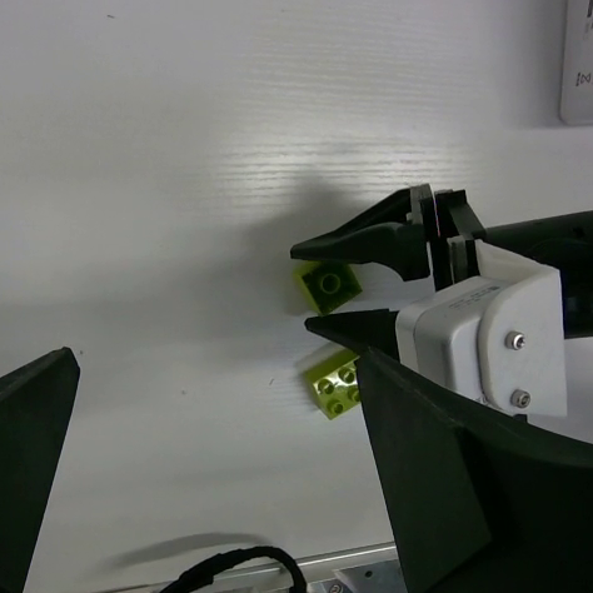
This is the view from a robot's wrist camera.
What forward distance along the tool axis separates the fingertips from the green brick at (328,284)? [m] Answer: 0.126 meters
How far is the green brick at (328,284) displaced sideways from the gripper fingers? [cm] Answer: Right by 6.5 centimeters
